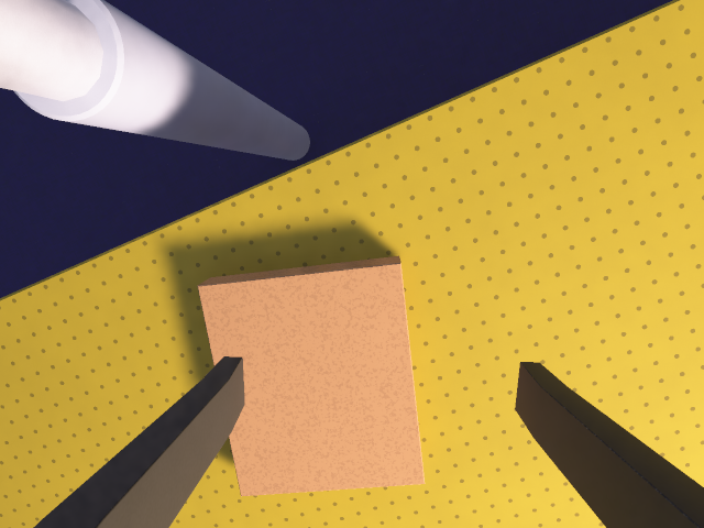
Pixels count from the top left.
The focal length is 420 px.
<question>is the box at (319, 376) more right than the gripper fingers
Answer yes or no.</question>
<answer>No</answer>
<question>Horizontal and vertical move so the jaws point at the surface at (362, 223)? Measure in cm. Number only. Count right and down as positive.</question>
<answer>-0.5, -4.0</answer>
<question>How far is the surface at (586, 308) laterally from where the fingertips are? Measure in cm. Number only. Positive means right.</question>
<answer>16.4</answer>
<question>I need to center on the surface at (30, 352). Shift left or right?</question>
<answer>left</answer>
